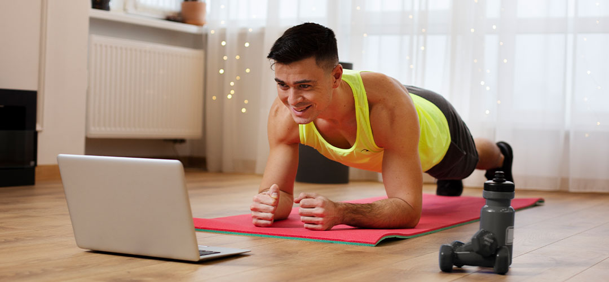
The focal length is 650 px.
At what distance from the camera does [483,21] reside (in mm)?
3484

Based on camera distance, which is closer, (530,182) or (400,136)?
(400,136)

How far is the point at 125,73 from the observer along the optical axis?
3.86 metres

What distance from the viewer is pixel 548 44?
3408 millimetres

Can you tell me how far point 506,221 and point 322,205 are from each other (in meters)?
0.53

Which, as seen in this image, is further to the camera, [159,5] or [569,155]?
[159,5]

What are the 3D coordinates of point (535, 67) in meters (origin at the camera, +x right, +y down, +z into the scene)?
(1.22, -0.39, 3.44)

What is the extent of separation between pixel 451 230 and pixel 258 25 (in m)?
2.54

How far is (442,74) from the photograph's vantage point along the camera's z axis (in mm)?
3625

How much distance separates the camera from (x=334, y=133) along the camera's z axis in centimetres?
192

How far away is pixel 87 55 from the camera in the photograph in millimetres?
3607

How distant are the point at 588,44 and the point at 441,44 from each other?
75 centimetres

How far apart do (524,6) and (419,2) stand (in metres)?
0.56

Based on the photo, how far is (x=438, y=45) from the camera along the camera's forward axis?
365 cm

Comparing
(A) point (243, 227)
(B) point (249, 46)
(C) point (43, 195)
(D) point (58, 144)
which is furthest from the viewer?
(B) point (249, 46)

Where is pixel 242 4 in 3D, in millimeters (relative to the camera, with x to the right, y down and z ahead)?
(-403, -884, 4219)

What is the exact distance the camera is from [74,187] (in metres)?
1.36

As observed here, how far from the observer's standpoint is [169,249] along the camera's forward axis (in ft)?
4.34

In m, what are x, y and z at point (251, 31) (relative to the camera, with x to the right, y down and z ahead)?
(-0.34, -0.70, 4.18)

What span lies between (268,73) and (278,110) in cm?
212

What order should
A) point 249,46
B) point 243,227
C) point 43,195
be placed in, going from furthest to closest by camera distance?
point 249,46, point 43,195, point 243,227

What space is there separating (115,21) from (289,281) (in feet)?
10.3
